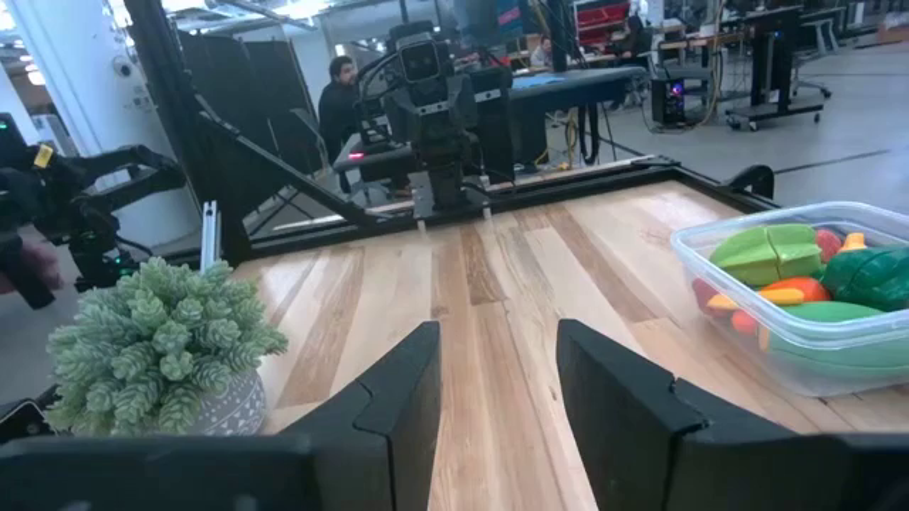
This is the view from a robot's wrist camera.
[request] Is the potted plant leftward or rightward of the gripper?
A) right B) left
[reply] B
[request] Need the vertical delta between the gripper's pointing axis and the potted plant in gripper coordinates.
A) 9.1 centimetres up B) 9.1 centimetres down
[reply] B
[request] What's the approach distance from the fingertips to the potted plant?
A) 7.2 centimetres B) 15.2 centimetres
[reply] B
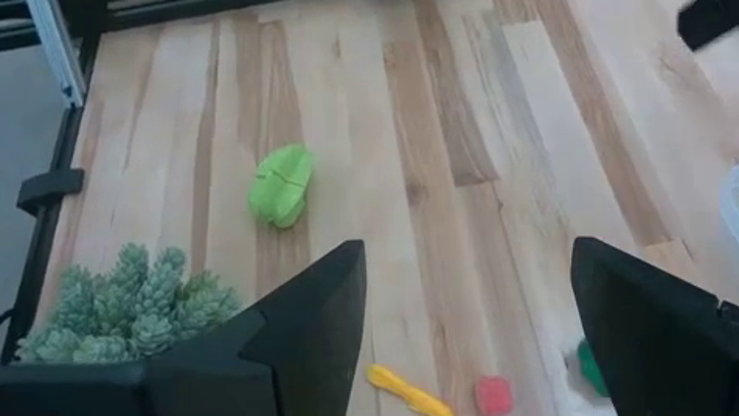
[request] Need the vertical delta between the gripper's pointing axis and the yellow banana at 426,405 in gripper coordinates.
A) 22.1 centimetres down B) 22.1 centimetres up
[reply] A
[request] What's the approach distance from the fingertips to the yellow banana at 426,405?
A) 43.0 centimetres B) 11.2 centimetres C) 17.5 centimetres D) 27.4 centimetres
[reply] C
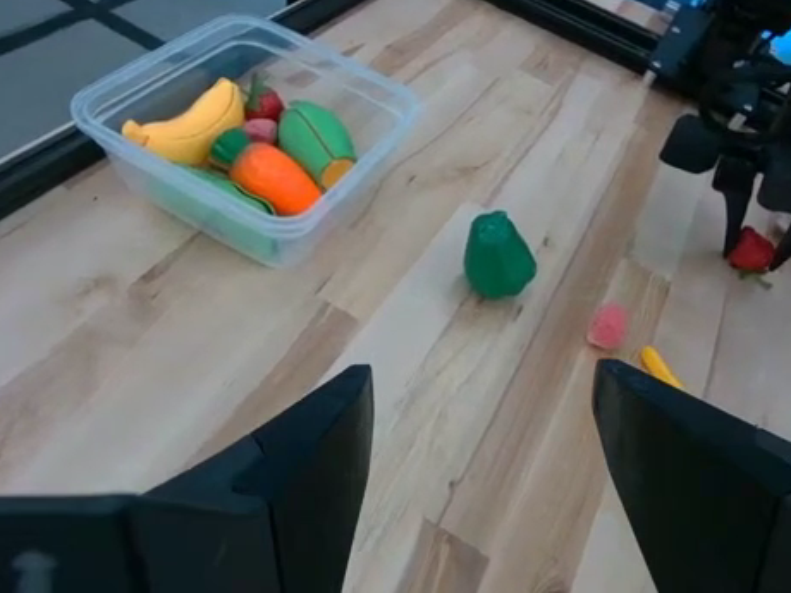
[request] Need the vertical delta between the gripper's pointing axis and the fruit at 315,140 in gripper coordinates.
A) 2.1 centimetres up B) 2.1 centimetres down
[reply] A
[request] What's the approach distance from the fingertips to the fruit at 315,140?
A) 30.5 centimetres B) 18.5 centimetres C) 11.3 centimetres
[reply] A
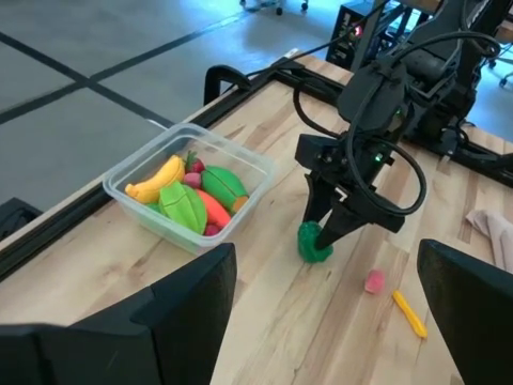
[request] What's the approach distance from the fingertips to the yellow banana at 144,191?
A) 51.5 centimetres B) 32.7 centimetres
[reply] B
